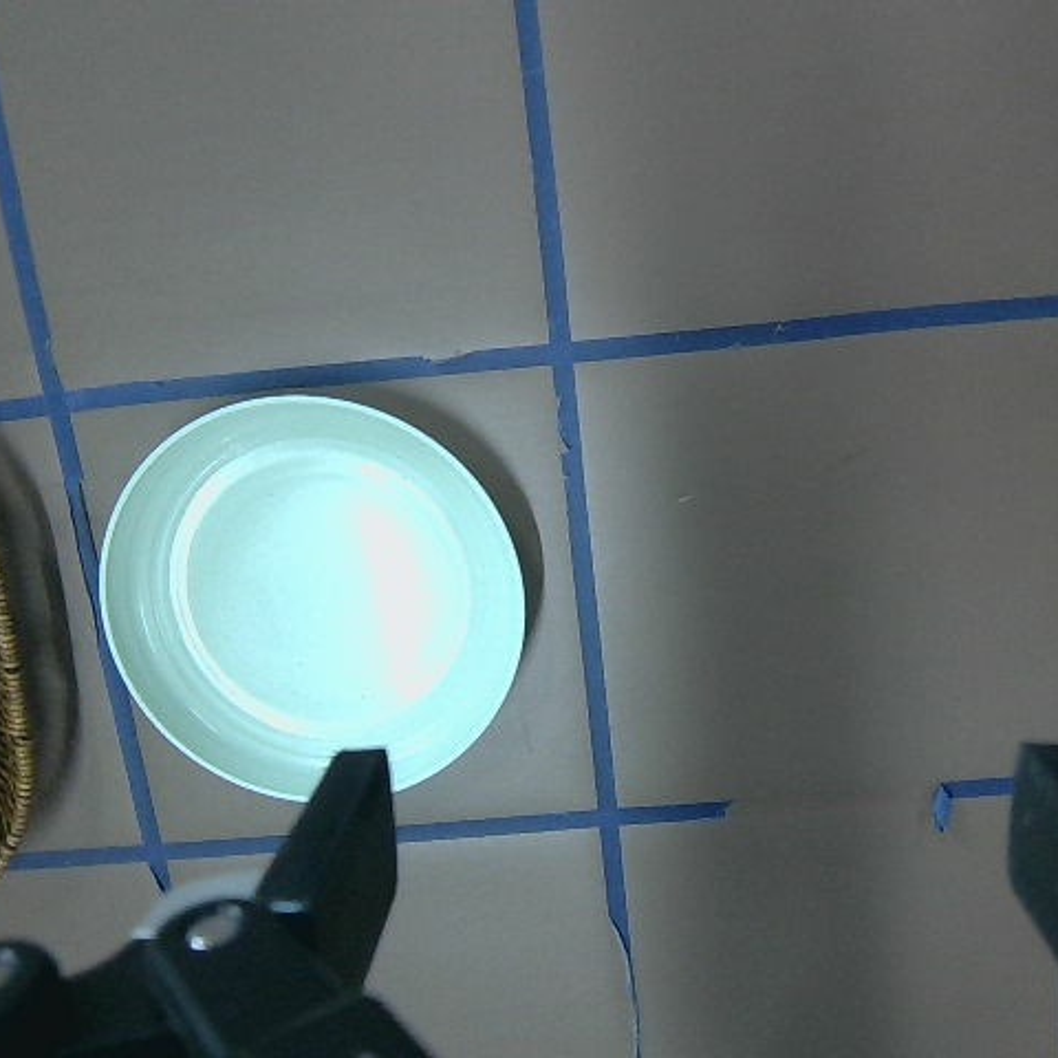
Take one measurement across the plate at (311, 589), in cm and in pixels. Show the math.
Physical span ≈ 19.6 cm
Opposite edges: (102, 618), (518, 572)
Span in pixels = √((518 − 102)² + (618 − 572)²) = 419 px
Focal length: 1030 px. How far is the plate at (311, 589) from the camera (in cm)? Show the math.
Distance from the camera = focal length × physical span / span in pixels = 1030 × 19.6 / 419 = 48.2 cm
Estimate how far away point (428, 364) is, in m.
0.475
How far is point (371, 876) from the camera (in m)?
0.133
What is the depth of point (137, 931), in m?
0.547
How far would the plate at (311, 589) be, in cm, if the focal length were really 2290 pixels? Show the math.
Distance from the camera = focal length × physical span / span in pixels = 2290 × 19.6 / 419 = 107.1 cm
